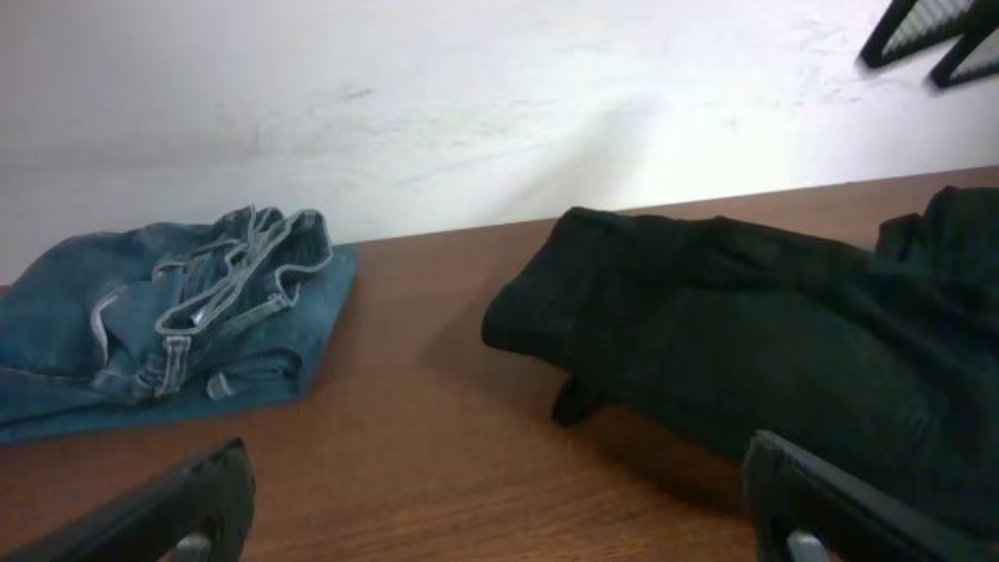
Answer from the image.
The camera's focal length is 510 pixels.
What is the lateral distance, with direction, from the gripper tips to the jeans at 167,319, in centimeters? Looks like 22.8 cm left.
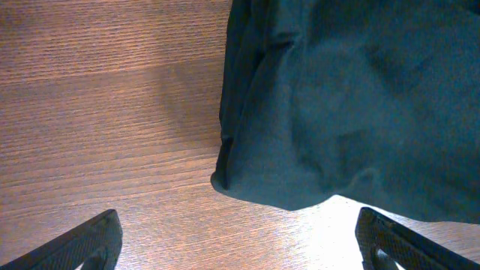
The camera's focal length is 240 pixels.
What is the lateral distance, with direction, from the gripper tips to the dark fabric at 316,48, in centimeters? Looks like 5.8 cm right.
